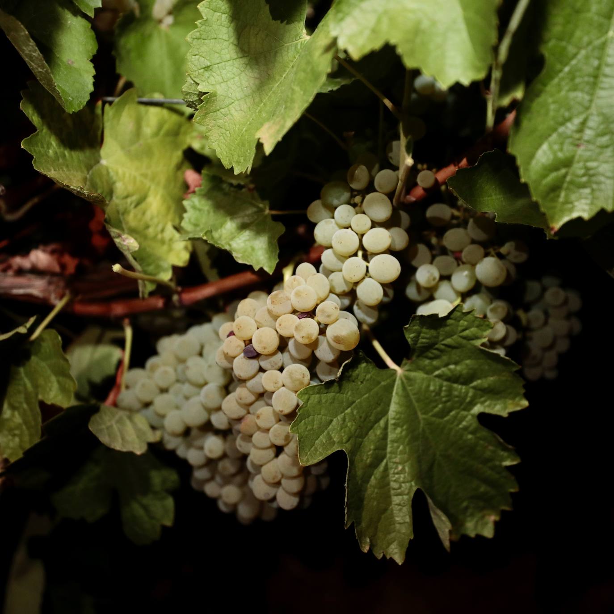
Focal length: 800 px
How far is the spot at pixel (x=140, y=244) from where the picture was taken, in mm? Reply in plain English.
About 541mm.

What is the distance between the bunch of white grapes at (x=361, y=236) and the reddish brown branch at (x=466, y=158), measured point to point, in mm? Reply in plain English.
Close to 76mm.

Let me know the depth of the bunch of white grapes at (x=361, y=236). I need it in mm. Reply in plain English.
Estimated at 480mm.

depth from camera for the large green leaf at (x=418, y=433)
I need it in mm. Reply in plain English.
Estimated at 478mm.

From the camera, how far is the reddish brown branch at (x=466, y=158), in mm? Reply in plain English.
That's 463mm.

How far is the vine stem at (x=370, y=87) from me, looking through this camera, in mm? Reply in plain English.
It's roughly 435mm from the lens.

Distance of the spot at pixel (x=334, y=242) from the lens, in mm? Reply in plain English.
Roughly 473mm from the viewpoint.

